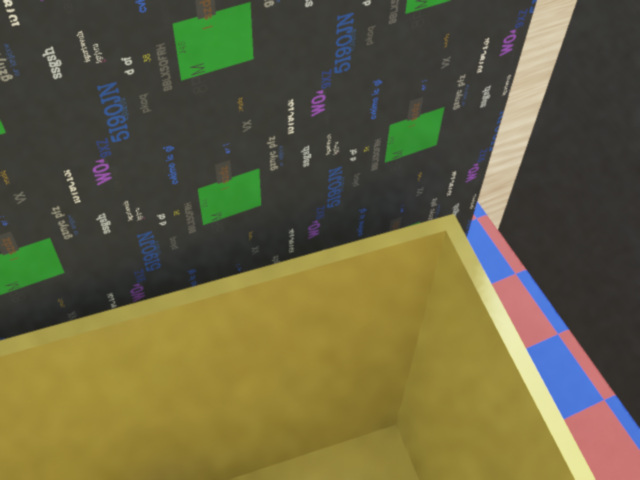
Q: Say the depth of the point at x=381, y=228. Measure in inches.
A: Approximately 12.7 in.
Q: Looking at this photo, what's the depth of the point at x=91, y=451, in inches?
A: 12.9 in, roughly.
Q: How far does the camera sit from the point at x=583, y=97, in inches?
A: That's 31.4 in.
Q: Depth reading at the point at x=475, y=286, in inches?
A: The depth is 10.7 in.
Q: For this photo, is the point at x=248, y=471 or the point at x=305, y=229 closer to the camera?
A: Closer: the point at x=305, y=229
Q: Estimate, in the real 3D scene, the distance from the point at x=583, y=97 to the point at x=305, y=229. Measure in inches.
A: roughly 22.4 in
